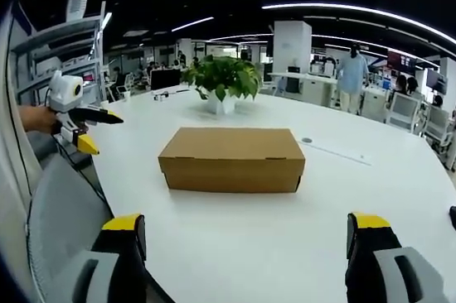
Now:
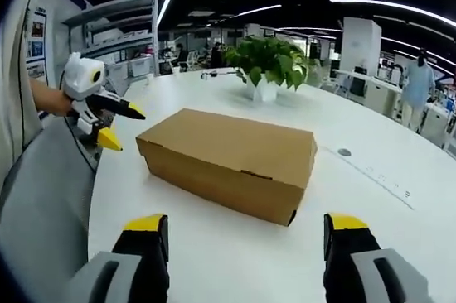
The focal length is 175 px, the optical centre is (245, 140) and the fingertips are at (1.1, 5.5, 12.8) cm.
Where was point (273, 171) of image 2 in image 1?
[283, 155]
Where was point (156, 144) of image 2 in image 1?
[185, 158]
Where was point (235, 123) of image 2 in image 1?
[230, 131]
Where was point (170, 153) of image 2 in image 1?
[198, 162]
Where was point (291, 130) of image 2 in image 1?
[274, 129]
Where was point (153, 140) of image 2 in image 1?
[179, 155]
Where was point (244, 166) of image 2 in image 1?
[263, 155]
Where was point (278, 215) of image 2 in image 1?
[287, 185]
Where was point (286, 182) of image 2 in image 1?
[294, 159]
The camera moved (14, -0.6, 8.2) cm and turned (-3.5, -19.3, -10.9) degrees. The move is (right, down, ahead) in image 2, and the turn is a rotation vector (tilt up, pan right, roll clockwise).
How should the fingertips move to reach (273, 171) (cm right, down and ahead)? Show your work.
In image 1: (283, 155)
Lens distortion: small
Corrected for the turn = (283, 155) rotated by (3.5, 19.3, 10.9) degrees = (348, 160)
Shift in x = 348 - 273 = 75 px
Pixels from centre = 348 - 245 = 103 px
Depth = (focal length * move right - pixels from centre * move ahead) / shift = (175 * 14 - 103 * 8.2) / 75 = (2450 - 844.6) / 75 = 1605.4 / 75 = 21.4 cm
Right of the camera = (x - centre x) * depth / focal length = (273 - 245) * 21.4 / 175 = 3.4 cm
Down from the camera = (y - centre y) * depth / focal length = (171 - 140) * 21.4 / 175 = 3.8 cm
From the fingertips = (right, down, depth) - fingertips = (3.4, 3.8, 21.4) - (1.1, 5.5, 12.8) = (2.3, -1.7, 8.6) cm
Between the fingers? no
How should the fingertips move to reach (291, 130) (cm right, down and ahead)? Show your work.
In image 1: (274, 129)
Lens distortion: small
Corrected for the turn = (274, 129) rotated by (3.5, 19.3, 10.9) degrees = (344, 129)
Shift in x = 344 - 291 = 53 px
Pixels from centre = 344 - 245 = 99 px
Depth = (focal length * move right - pixels from centre * move ahead) / shift = (175 * 14 - 99 * 8.2) / 53 = (2450 - 811.8) / 53 = 1638.2 / 53 = 30.9 cm
Right of the camera: about 8.3 cm
Down from the camera: about -1.8 cm
From the fingertips = (right, down, depth) - fingertips = (8.3, -1.8, 30.9) - (1.1, 5.5, 12.8) = (7.2, -7.3, 18.1) cm
Between the fingers? no
